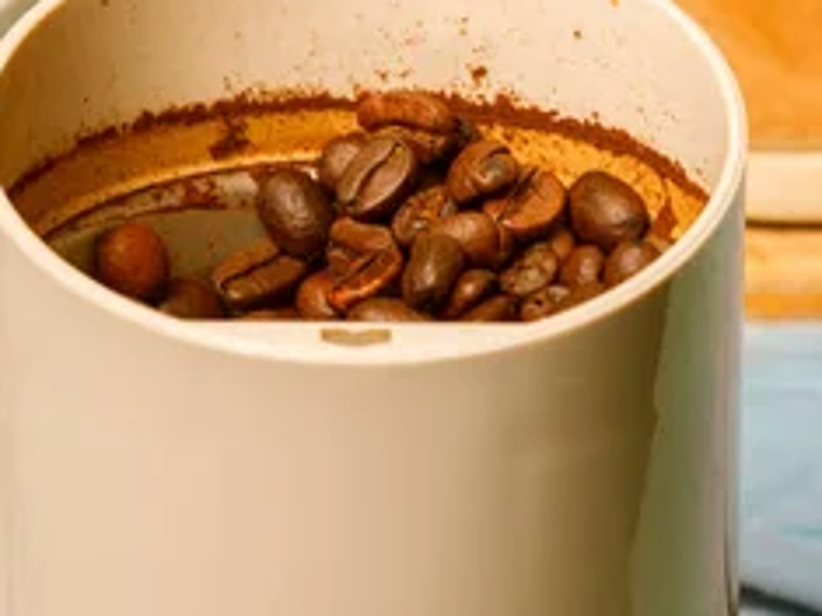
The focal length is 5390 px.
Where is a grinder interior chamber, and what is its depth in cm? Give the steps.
Position in the image: (267, 134)
Opposite edges: (8, 190), (673, 162)
Span in pixels = sqrt((673 - 8)**2 + (190 - 162)**2) = 666 px
Actual span ~ 7.6 cm
Distance = focal length * actual span / span in pixels = 5390 * 7.6 / 666 = 61.5 cm
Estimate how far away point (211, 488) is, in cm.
54.7
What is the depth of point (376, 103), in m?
0.613
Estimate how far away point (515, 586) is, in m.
0.554
